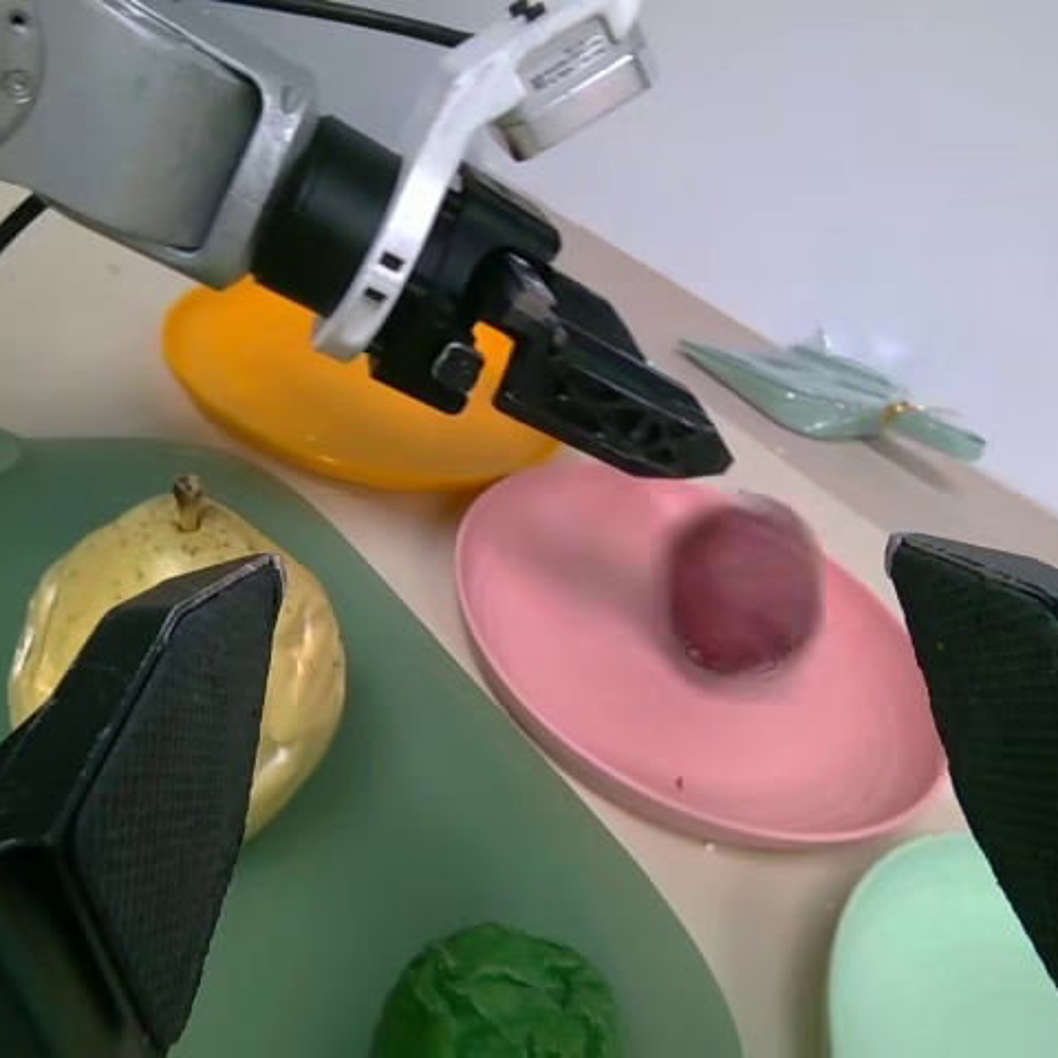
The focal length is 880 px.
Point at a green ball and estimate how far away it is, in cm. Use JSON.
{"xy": [499, 997], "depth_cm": 15.5}
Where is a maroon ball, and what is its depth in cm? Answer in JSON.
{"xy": [748, 583], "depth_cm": 34.1}
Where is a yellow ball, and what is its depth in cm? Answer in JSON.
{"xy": [303, 688], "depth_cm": 18.6}
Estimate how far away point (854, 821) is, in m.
0.274
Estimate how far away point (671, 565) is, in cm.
37.0
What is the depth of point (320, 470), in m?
0.355
